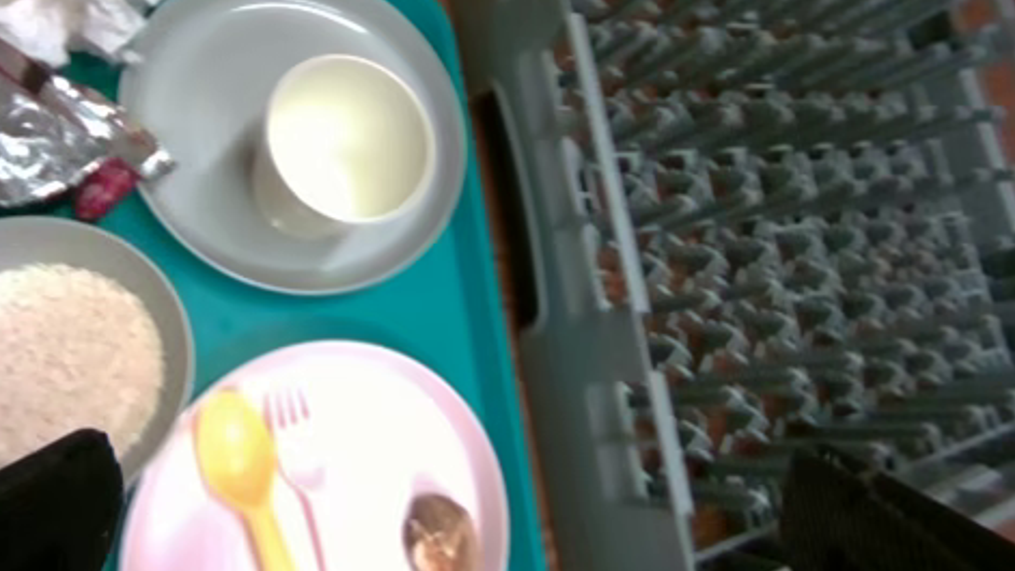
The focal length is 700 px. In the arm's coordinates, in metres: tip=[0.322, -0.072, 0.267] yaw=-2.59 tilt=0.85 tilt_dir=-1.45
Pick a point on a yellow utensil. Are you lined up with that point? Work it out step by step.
Yellow utensil: at (238, 457)
Where the gripper would land if it went straight down: (200, 439)
Gap right in the image: about 0.018 m
Gap up in the image: about -0.007 m
Image right, in the arm's axes = (cos(yaw), sin(yaw)) = (cos(-2.59), sin(-2.59)) = (-0.852, -0.524)
Image up, in the arm's axes = (-sin(yaw), cos(yaw)) = (0.524, -0.852)
Move = gap right * image right + gap up * image up = 0.018 * (-0.852, -0.524) + (-0.007) * (0.524, -0.852) = (-0.019, -0.003) m
New position = tip + move = (0.322, -0.072) + (-0.019, -0.003) = (0.303, -0.075) m
Distance to move = sqrt((-0.019)^2 + (-0.003)^2) = 0.019 m
Lined up (within 0.02 m)? 0.019 < 0.02, so yes
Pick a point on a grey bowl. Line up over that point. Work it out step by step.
Grey bowl: at (7, 242)
Where the gripper would land if it went straight down: (200, 439)
Gap right in the image: about -0.088 m
Gap up in the image: about 0.078 m
Image right, in the arm's axes = (cos(yaw), sin(yaw)) = (cos(-2.59), sin(-2.59)) = (-0.852, -0.524)
Image up, in the arm's axes = (-sin(yaw), cos(yaw)) = (0.524, -0.852)
Move = gap right * image right + gap up * image up = -0.088 * (-0.852, -0.524) + 0.078 * (0.524, -0.852) = (0.116, -0.020) m
New position = tip + move = (0.322, -0.072) + (0.116, -0.020) = (0.438, -0.092) m
Distance to move = sqrt(0.116^2 + (-0.020)^2) = 0.118 m
Lined up before the move (within 0.02 m)? 0.118 >= 0.02, so no
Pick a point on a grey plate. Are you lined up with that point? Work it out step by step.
Grey plate: at (261, 16)
Where the gripper would land if it went straight down: (200, 439)
Gap right in the image: about 0.009 m
Gap up in the image: about 0.230 m
Image right, in the arm's axes = (cos(yaw), sin(yaw)) = (cos(-2.59), sin(-2.59)) = (-0.852, -0.524)
Image up, in the arm's axes = (-sin(yaw), cos(yaw)) = (0.524, -0.852)
Move = gap right * image right + gap up * image up = 0.009 * (-0.852, -0.524) + 0.230 * (0.524, -0.852) = (0.113, -0.201) m
New position = tip + move = (0.322, -0.072) + (0.113, -0.201) = (0.435, -0.273) m
Distance to move = sqrt(0.113^2 + (-0.201)^2) = 0.231 m
Lined up (within 0.02 m)? 0.231 >= 0.02, so no
